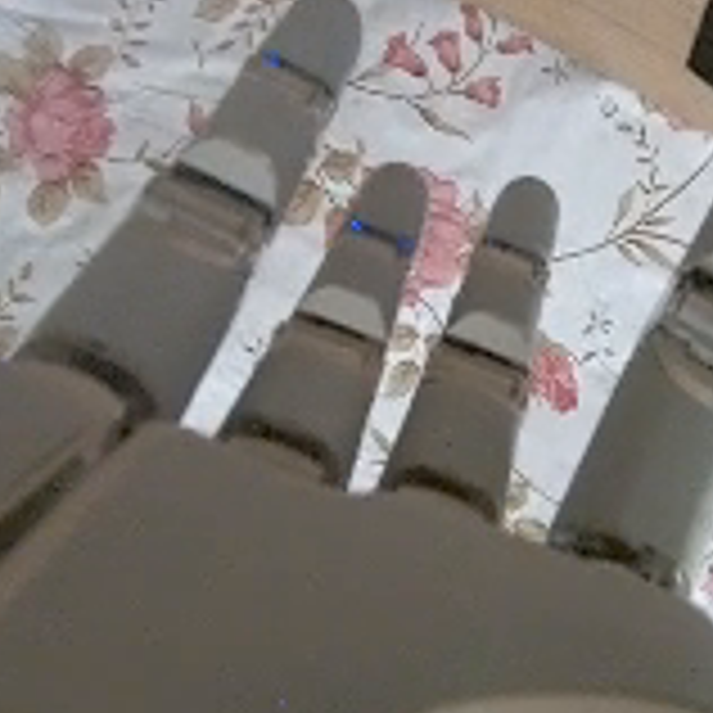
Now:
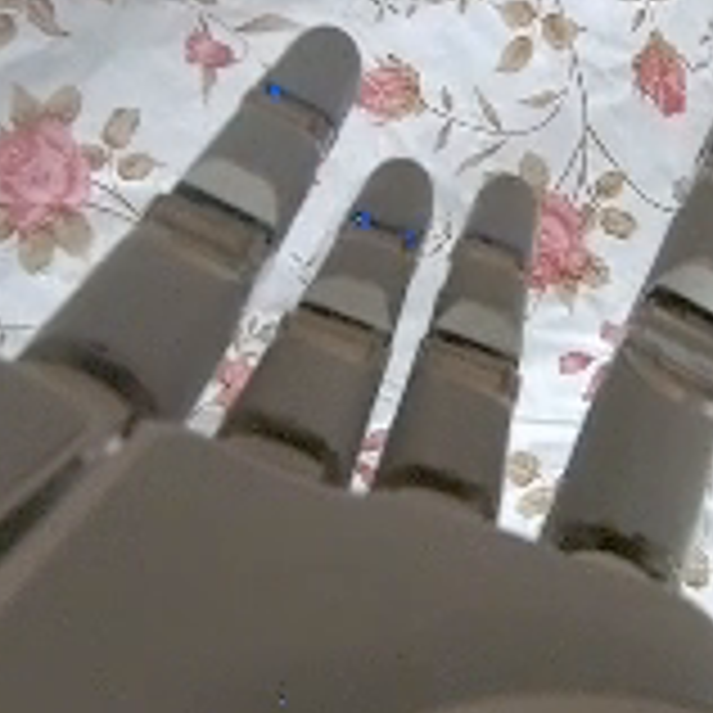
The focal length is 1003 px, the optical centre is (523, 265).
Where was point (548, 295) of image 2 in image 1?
hidden
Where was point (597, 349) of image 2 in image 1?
hidden
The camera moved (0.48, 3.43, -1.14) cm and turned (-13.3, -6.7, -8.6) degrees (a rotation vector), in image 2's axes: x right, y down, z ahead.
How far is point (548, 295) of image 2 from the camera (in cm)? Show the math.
Same point in image 1: hidden, so can't triangulate
Depth by eye ≈ 61.0 cm
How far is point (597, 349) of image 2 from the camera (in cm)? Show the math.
Same point in image 1: hidden, so can't triangulate
Depth by eye ≈ 61.9 cm
